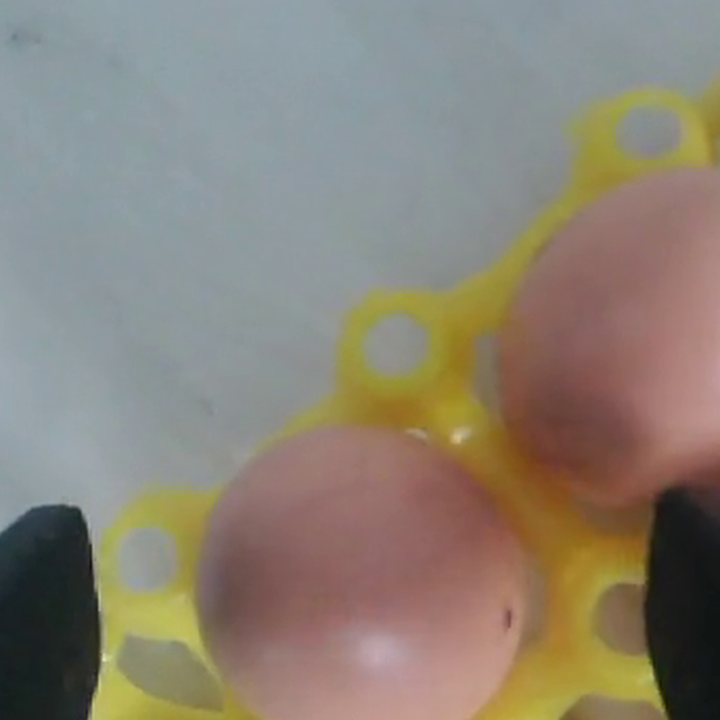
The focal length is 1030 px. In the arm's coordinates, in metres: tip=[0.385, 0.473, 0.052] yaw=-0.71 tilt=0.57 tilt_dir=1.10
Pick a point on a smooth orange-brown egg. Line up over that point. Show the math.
Smooth orange-brown egg: at (363, 587)
Spot straight below the gripper: (372, 573)
Error right in the image ≈ -0.001 m
Error up in the image ≈ -0.002 m
Image right, in the arm's axes = (cos(yaw), sin(yaw)) = (cos(-0.71), sin(-0.71)) = (0.758, -0.652)
Image up, in the arm's axes = (-sin(yaw), cos(yaw)) = (0.652, 0.758)
Move = error right * image right + error up * image up = -0.001 * (0.758, -0.652) + (-0.002) * (0.652, 0.758) = (-0.002, -0.001) m
Target = tip + move = (0.385, 0.473) + (-0.002, -0.001) = (0.383, 0.472) m
Distance to move = sqrt((-0.002)^2 + (-0.001)^2) = 0.002 m
Lined up already (within 0.02 m)? 0.002 < 0.02, so yes
